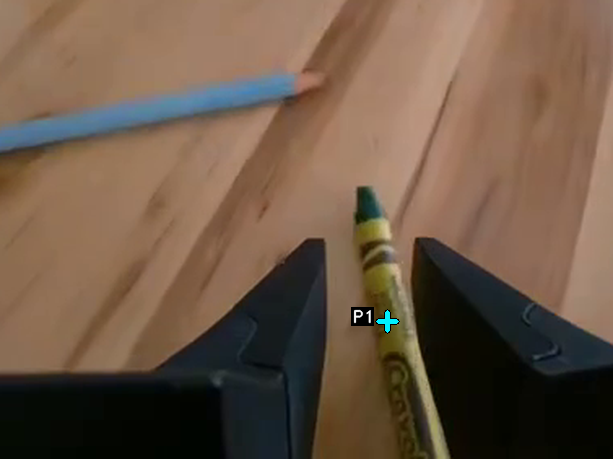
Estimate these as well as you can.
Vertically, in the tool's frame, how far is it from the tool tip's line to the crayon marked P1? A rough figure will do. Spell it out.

down by two centimetres

